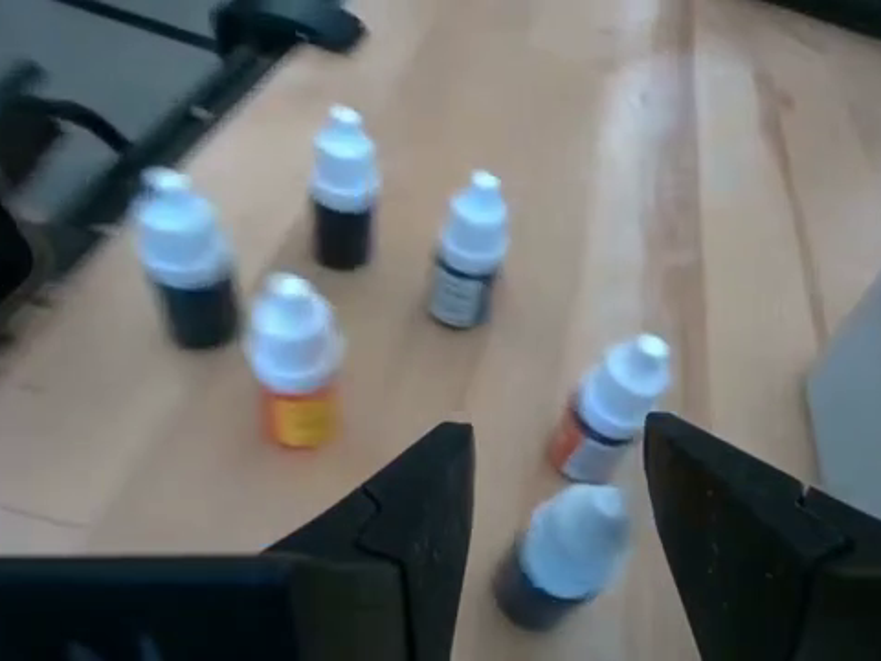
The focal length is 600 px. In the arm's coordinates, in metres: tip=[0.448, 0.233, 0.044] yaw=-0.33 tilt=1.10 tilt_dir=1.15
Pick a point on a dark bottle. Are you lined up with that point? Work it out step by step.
Dark bottle: pixel (560, 551)
Where the gripper would land if lowered vertically: (515, 535)
Gap right in the image ≈ 0.002 m
Gap up in the image ≈ -0.017 m
Image right, in the arm's axes = (cos(yaw), sin(yaw)) = (cos(-0.33), sin(-0.33)) = (0.946, -0.324)
Image up, in the arm's axes = (-sin(yaw), cos(yaw)) = (0.324, 0.946)
Move = gap right × image right + gap up × image up = 0.002 × (0.946, -0.324) + (-0.017) × (0.324, 0.946) = (-0.004, -0.017) m
New position = tip + move = (0.448, 0.233) + (-0.004, -0.017) = (0.444, 0.216) m
Distance to move = √((-0.004)² + (-0.017)²) = 0.017 m
Lined up (within 0.02 m)? 0.017 < 0.02, so yes
